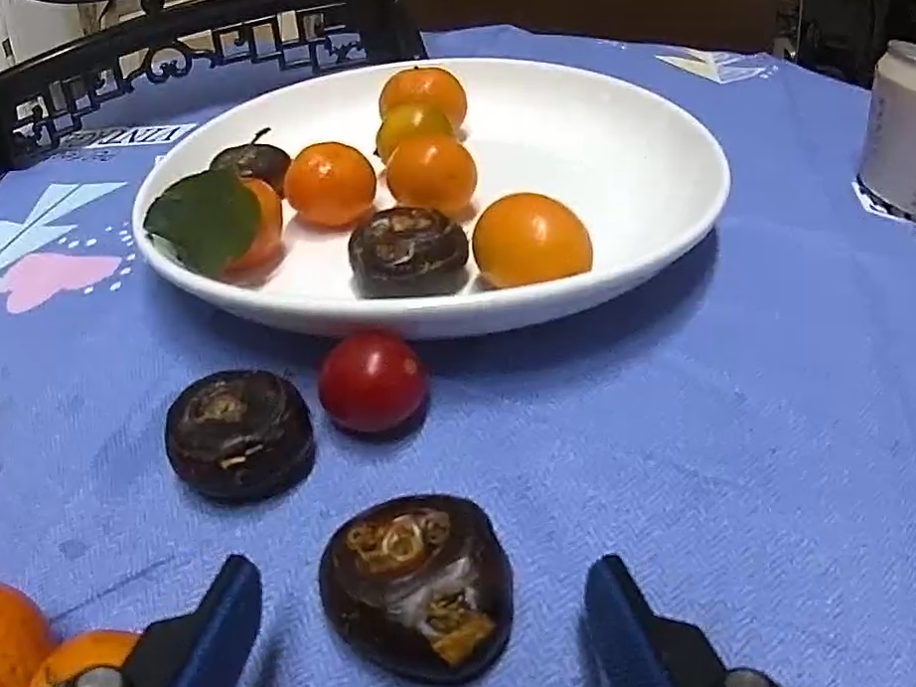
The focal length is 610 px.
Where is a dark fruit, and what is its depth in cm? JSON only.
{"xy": [412, 580], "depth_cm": 12.0}
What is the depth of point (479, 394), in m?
0.183
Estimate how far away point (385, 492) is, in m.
0.161
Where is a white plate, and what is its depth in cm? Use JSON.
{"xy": [600, 144], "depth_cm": 28.1}
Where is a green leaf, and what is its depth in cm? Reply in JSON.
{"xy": [209, 216], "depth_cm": 19.2}
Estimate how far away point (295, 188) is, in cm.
23.2
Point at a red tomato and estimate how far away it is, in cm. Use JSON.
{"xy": [374, 382], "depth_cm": 16.0}
